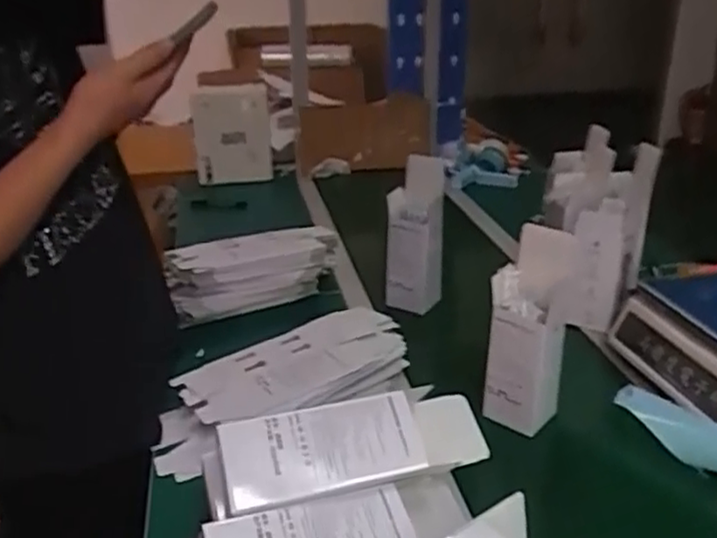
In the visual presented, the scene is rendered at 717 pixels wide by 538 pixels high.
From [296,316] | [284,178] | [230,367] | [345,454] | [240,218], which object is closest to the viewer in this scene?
[345,454]

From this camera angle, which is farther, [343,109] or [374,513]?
[343,109]

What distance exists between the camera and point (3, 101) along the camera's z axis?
729 millimetres

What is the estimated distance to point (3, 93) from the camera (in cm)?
73.7

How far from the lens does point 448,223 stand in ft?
4.557

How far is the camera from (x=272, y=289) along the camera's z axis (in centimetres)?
112.6

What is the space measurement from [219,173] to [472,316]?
0.689 meters

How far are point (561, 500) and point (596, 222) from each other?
0.397 m

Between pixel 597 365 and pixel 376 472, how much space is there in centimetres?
56.6

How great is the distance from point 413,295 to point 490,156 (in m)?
0.676

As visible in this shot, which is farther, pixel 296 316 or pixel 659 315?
pixel 296 316

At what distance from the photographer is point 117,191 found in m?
0.865

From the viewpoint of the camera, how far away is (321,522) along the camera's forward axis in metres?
0.557

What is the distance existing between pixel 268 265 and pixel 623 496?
23.55 inches

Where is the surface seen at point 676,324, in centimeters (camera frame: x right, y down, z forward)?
(41.0, 7.2, 90.6)

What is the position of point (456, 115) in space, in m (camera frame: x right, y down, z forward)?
(0.259, -0.403, 1.851)

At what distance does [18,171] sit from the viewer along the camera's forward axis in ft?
2.707

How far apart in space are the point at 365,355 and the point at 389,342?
5.5cm

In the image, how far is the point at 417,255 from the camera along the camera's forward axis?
112.5 centimetres

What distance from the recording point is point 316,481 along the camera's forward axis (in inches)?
21.50

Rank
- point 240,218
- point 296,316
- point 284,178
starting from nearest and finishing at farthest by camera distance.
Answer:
point 296,316 → point 240,218 → point 284,178

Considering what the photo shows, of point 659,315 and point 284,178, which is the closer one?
point 659,315

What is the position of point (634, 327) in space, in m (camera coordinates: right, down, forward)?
(0.384, 0.082, 0.977)
